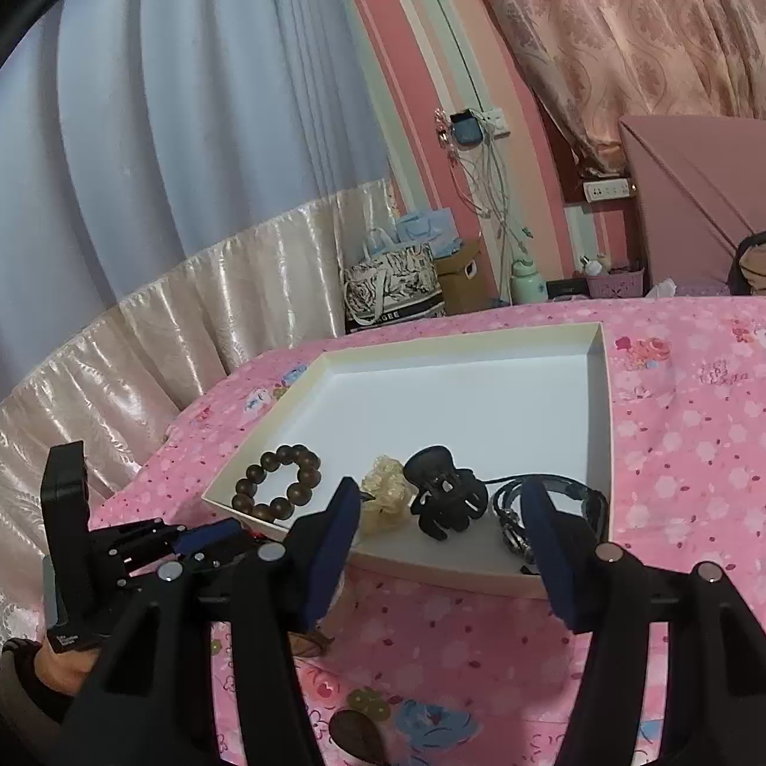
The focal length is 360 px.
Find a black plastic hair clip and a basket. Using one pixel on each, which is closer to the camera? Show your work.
Black plastic hair clip: at (452, 495), depth ≈ 19.3 cm
Basket: at (618, 283), depth ≈ 98.2 cm
Comparison: 19.3 < 98.2
Answer: black plastic hair clip
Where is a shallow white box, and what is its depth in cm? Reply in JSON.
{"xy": [520, 400], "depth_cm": 30.3}
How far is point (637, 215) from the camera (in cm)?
89.1
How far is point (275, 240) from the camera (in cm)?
68.2
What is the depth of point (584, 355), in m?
0.32
